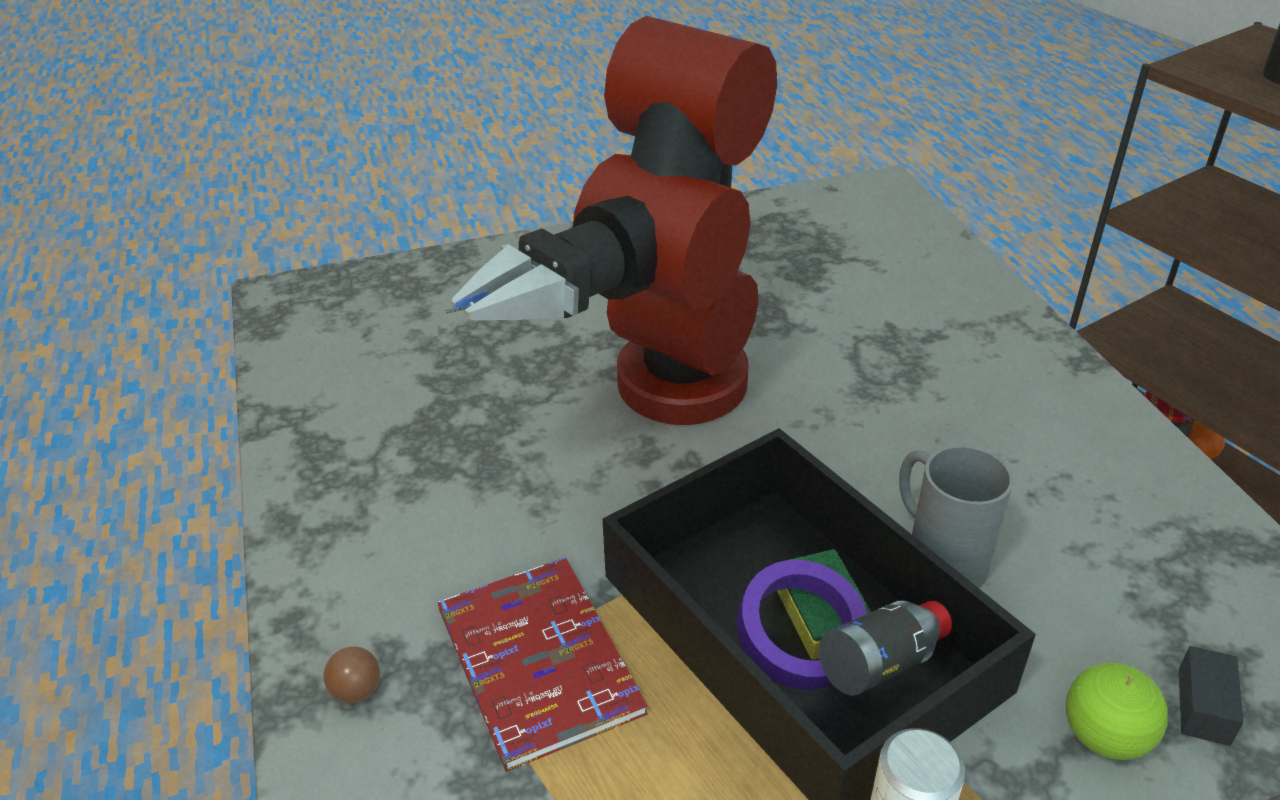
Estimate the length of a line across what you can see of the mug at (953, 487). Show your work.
True size ≈ 9.7 cm
Endpoints: (936, 552), (965, 445)
Size in the image = sqrt((965 - 936)^2 + (552 - 445)^2) = 111 px
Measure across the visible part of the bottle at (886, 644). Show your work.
True size ≈ 4.9 cm
Endpoints: (872, 612), (900, 673)
Size in the image = sqrt((900 - 872)^2 + (673 - 612)^2) = 67 px
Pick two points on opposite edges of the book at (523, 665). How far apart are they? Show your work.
True size ≈ 12.0 cm
Endpoints: (471, 687), (606, 631)
Size in the image = sqrt((606 - 471)^2 + (687 - 631)^2) = 146 px
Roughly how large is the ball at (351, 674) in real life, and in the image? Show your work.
True size ≈ 4.3 cm
Endpoints: (351, 646), (351, 702)
Size in the image = 702 - 646 = 56 px
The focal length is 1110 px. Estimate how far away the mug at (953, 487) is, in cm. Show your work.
Distance = focal length * true size / size in the image = 1110 * 9.7 / 111 = 97.0 cm
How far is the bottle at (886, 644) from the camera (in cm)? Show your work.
Distance = focal length * true size / size in the image = 1110 * 4.9 / 67 = 81.2 cm
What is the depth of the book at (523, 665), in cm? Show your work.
Distance = focal length * true size / size in the image = 1110 * 12.0 / 146 = 91.2 cm
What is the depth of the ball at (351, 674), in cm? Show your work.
Distance = focal length * true size / size in the image = 1110 * 4.3 / 56 = 85.2 cm
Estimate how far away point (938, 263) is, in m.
1.394
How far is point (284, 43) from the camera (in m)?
3.977
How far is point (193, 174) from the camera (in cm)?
322.7
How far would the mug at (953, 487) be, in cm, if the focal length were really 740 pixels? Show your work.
Distance = focal length * true size / size in the image = 740 * 9.7 / 111 = 64.7 cm
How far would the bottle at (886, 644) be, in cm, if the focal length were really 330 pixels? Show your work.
Distance = focal length * true size / size in the image = 330 * 4.9 / 67 = 24.1 cm
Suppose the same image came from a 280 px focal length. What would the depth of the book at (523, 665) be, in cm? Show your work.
Distance = focal length * true size / size in the image = 280 * 12.0 / 146 = 23.0 cm
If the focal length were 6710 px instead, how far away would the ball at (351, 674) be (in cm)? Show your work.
Distance = focal length * true size / size in the image = 6710 * 4.3 / 56 = 515.2 cm
